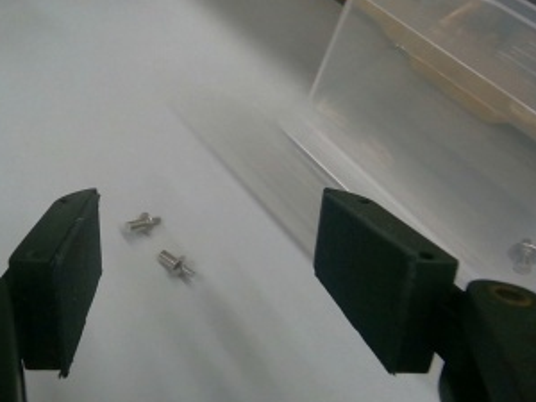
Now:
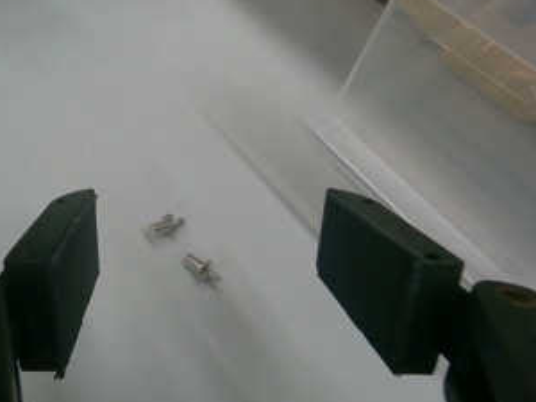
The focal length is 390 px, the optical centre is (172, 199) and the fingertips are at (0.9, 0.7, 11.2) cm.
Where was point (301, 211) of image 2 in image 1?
[273, 210]
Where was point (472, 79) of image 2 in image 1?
[439, 84]
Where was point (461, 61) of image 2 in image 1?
[429, 68]
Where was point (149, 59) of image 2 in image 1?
[130, 66]
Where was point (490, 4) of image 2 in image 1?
[446, 19]
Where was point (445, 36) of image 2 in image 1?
[411, 44]
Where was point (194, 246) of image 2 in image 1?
[169, 243]
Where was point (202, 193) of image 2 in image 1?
[178, 193]
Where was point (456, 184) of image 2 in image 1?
[424, 184]
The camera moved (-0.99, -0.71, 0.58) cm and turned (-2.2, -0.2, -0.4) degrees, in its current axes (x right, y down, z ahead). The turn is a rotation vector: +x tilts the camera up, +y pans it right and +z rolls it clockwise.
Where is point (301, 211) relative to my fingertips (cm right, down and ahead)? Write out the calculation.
Match in image 1: (273, 210)
Lens distortion: small
Corrected for the turn = (273, 210) rotated by (2.2, 0.2, 0.4) degrees = (274, 196)
Parallax in x = 274 - 301 = -27 px
Pixels from centre = 274 - 172 = 102 px
Depth = (focal length · move right - pixels from centre · move ahead) / parallax = (390 · (-0.99) - 102 · 0.58) / (-27) = (-386.1 - 59.16) / (-27) = -445.26 / (-27) = 16.5 cm
Right of the camera = (x - centre x) · depth / focal length = (301 - 172) · 16.5 / 390 = 5.5 cm
Down from the camera = (y - centre y) · depth / focal length = (211 - 199) · 16.5 / 390 = 0.5 cm
From the fingertips = (right, down, depth) - fingertips = (5.5, 0.5, 16.5) - (0.9, 0.7, 11.2) = (4.6, -0.2, 5.3) cm
Between the fingers? no
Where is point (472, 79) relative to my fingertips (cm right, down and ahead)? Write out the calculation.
Match in image 1: (439, 84)
Lens distortion: small
Corrected for the turn = (439, 84) rotated by (2.2, 0.2, 0.4) degrees = (445, 69)
Parallax in x = 445 - 472 = -27 px
Pixels from centre = 445 - 172 = 273 px
Depth = (focal length · move right - pixels from centre · move ahead) / parallax = (390 · (-0.99) - 273 · 0.58) / (-27) = (-386.1 - 158.34) / (-27) = -544.44 / (-27) = 20.2 cm
Right of the camera ≈ 15.8 cm
Down from the camera ≈ -6.3 cm
From the fingertips = (right, down, depth) - fingertips = (15.8, -6.3, 20.2) - (0.9, 0.7, 11.2) = (14.9, -7.0, 9.0) cm
Between the fingers? no
